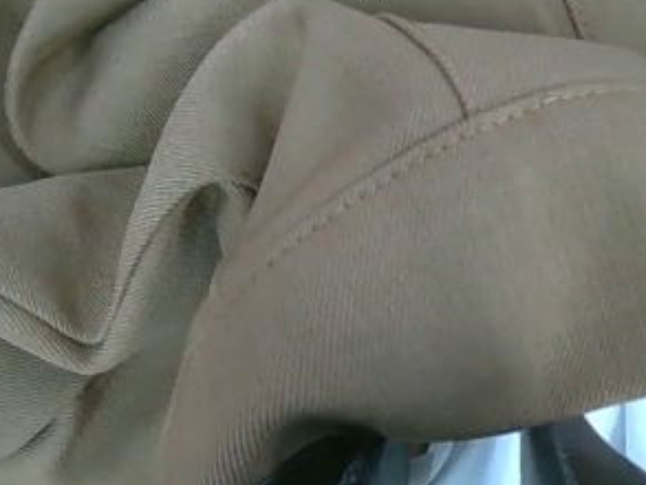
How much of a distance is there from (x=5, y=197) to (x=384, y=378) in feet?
0.271

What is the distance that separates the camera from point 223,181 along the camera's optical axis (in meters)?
0.130

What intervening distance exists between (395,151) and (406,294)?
1.8 cm

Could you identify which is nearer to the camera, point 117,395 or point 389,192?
point 389,192

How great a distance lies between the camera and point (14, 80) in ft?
0.496

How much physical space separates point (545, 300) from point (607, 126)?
0.025 m

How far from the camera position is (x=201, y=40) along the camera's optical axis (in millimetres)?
154

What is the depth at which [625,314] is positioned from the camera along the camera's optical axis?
0.097 meters

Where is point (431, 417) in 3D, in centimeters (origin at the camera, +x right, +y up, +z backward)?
(1.3, -2.1, -10.1)

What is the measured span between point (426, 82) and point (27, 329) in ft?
0.248

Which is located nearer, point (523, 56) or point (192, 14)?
point (523, 56)

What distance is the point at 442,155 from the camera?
0.343 ft

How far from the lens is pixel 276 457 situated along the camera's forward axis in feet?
0.347

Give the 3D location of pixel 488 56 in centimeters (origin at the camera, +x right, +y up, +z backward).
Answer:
(2.2, 2.5, -11.4)

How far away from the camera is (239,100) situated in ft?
0.435

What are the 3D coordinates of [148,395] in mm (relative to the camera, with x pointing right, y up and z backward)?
(-31, -28, -161)

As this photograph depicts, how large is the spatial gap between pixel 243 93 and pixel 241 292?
0.035 metres

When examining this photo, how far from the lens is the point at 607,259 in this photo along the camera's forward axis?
3.91 inches

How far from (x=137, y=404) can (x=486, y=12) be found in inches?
3.64

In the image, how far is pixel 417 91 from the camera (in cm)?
11.1

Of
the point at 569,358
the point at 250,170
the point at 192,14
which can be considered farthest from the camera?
the point at 192,14

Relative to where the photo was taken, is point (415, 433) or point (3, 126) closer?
point (415, 433)

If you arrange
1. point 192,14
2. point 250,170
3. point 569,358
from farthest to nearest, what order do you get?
point 192,14 > point 250,170 > point 569,358
